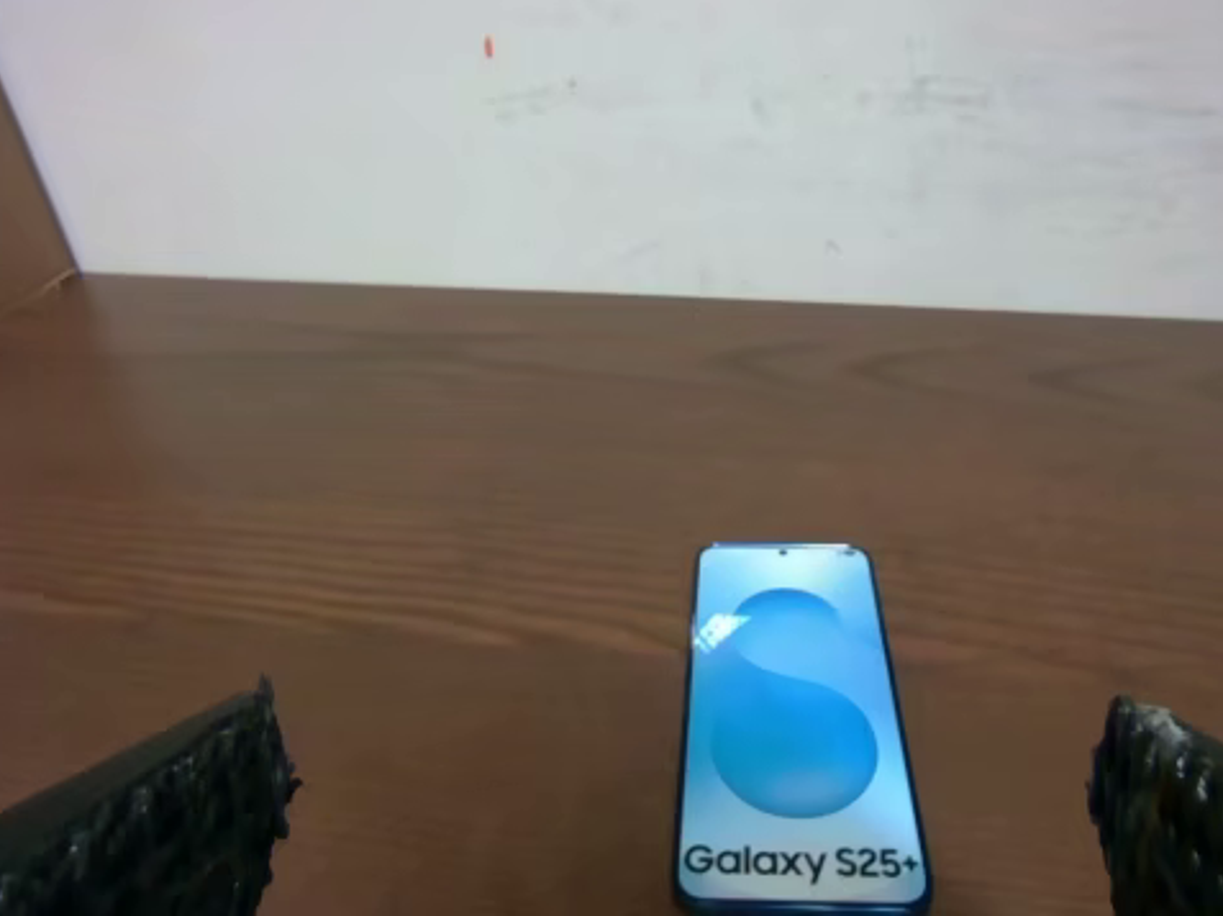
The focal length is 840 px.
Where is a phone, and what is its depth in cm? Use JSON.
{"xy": [798, 822], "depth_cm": 25.2}
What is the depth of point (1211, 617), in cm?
33.9
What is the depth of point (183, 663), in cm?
31.3
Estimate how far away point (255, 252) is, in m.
0.614
